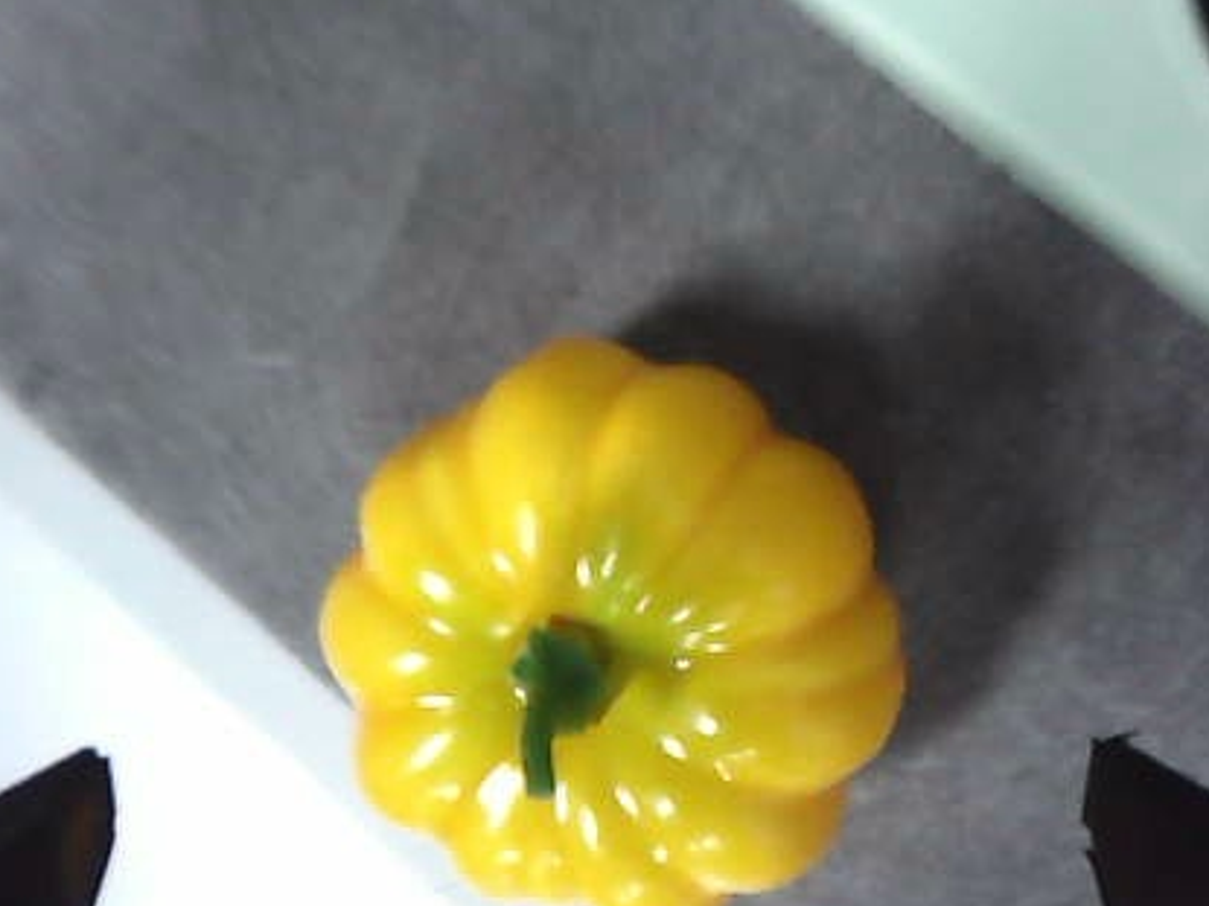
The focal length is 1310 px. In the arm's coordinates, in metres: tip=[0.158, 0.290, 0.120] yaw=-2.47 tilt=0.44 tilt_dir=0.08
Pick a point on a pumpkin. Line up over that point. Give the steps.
Pumpkin: at (610, 636)
Where the gripper would land: (734, 665)
Gap right in the image ≈ -0.016 m
Gap up in the image ≈ 0.002 m
Image right, in the arm's axes = (cos(yaw), sin(yaw)) = (cos(-2.47), sin(-2.47)) = (-0.783, -0.622)
Image up, in the arm's axes = (-sin(yaw), cos(yaw)) = (0.622, -0.783)
Move = gap right · image right + gap up · image up = -0.016 · (-0.783, -0.622) + 0.002 · (0.622, -0.783) = (0.014, 0.008) m
Goal = tip + move = (0.158, 0.290) + (0.014, 0.008) = (0.172, 0.298) m
Length of the move = √(0.014² + 0.008²) = 0.016 m
Lined up to begin with (within 0.02 m)? 0.016 < 0.02, so yes
